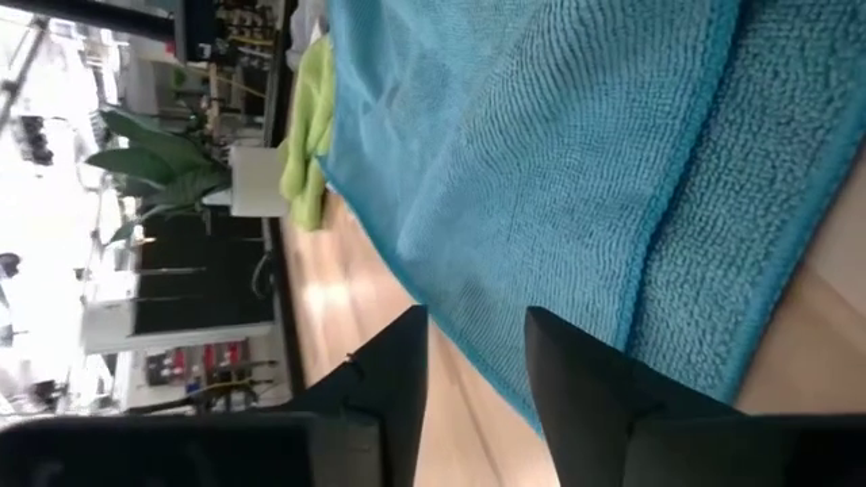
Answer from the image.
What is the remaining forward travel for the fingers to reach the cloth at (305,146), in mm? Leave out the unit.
338
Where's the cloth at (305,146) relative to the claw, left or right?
left
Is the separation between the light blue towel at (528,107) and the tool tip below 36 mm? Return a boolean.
false
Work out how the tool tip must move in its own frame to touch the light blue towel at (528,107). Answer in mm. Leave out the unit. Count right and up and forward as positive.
[19, 50, 50]
